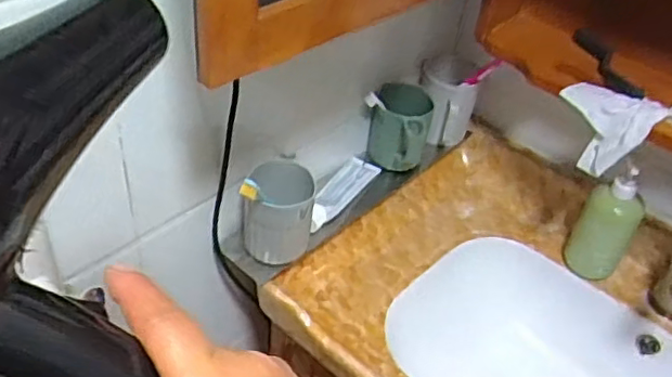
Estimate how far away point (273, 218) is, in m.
0.78
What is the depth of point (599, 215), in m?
0.89
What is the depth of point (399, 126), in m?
0.93
